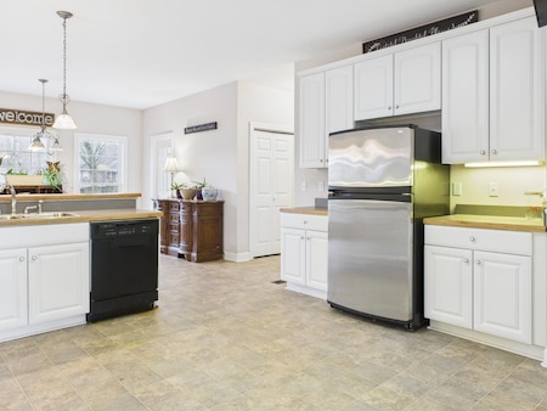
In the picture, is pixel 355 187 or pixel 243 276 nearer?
pixel 355 187

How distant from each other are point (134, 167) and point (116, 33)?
4.37m

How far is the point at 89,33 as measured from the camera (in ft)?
13.3

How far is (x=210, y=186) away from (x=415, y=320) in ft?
13.1

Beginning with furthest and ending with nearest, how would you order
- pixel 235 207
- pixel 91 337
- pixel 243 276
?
pixel 235 207, pixel 243 276, pixel 91 337

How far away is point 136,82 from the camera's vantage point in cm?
600

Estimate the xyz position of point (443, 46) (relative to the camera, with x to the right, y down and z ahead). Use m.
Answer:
(1.37, -1.29, 3.29)

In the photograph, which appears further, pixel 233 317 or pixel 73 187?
pixel 73 187

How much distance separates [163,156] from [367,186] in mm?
5377

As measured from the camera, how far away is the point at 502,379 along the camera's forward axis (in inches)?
98.7

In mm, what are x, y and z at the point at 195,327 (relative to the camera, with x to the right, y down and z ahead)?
(-627, 967, 3308)

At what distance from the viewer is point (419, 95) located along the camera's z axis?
11.4 feet

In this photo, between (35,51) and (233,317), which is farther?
(35,51)

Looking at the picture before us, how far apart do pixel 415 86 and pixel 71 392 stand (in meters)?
3.32

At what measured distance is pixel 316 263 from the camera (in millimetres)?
4109

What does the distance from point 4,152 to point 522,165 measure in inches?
287

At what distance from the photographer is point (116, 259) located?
11.3ft

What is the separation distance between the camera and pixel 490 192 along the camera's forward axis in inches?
134

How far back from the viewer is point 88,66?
5207 millimetres

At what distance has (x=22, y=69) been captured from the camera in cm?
534

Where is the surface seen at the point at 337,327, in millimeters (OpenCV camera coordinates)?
(510, 976, 3369)

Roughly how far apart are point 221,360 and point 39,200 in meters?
2.24

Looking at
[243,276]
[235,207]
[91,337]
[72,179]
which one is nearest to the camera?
[91,337]
